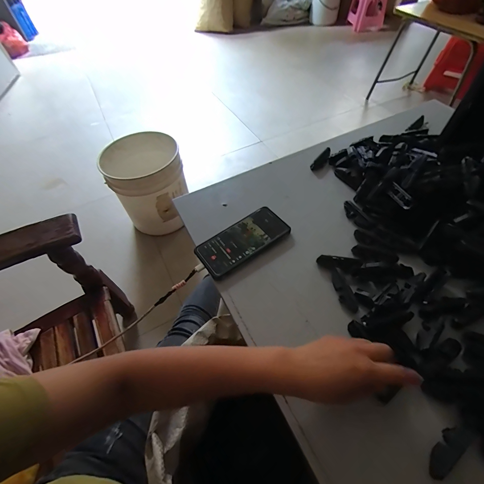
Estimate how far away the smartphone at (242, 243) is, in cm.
48.7
